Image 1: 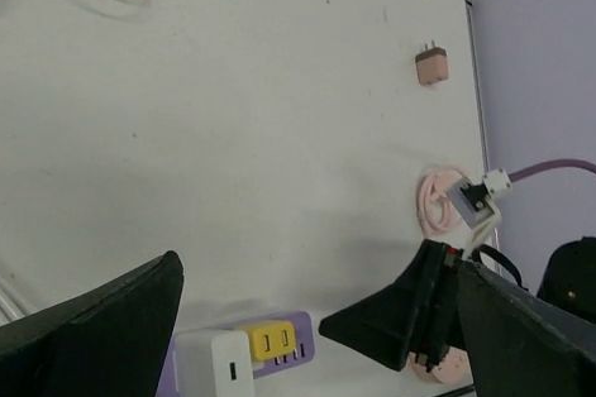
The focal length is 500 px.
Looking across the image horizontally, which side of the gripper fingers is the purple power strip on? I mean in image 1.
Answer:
Left.
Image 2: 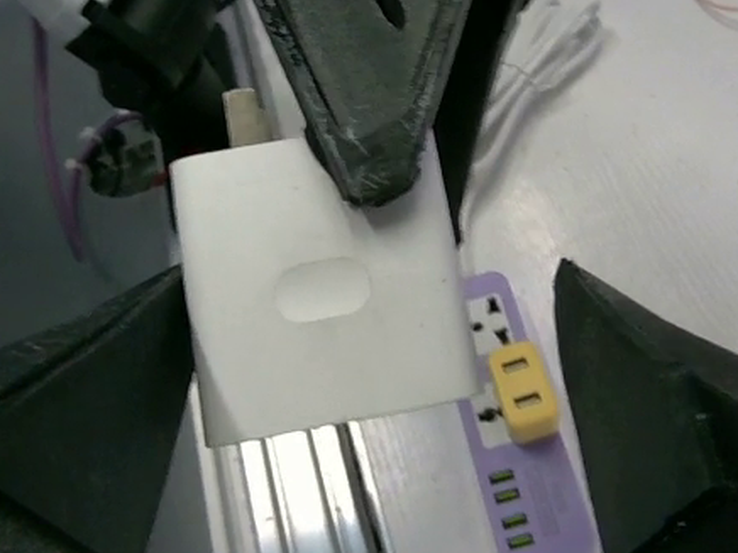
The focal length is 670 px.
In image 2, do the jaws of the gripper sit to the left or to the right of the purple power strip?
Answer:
Left.
